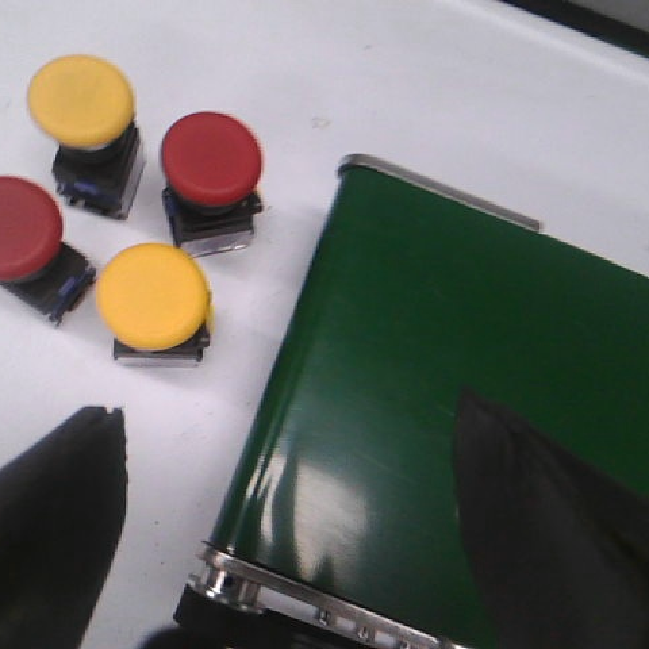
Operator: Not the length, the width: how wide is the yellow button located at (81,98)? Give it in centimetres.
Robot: 3.7 cm wide.
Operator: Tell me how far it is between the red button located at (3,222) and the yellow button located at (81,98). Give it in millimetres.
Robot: Somewhere around 55 mm.
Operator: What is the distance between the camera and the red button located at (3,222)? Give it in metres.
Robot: Estimated at 0.229 m.
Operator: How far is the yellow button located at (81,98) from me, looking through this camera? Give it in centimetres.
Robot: Close to 24.6 cm.
